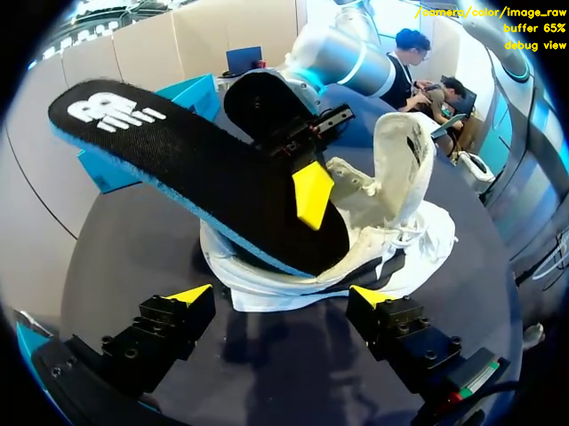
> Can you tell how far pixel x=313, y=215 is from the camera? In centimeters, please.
11.3 cm
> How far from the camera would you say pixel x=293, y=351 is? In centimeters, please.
15.1 cm
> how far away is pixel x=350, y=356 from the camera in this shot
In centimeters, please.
14.3 cm
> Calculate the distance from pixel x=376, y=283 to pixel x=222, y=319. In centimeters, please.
15.9 cm
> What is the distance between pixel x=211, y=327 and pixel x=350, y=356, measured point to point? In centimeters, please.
15.0 cm
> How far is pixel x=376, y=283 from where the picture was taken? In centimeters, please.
14.5 cm
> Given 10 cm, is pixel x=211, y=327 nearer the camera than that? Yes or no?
no
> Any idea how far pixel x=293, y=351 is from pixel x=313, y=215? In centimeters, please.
14.0 cm
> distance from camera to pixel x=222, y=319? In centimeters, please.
17.4 cm
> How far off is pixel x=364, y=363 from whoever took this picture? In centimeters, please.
13.5 cm
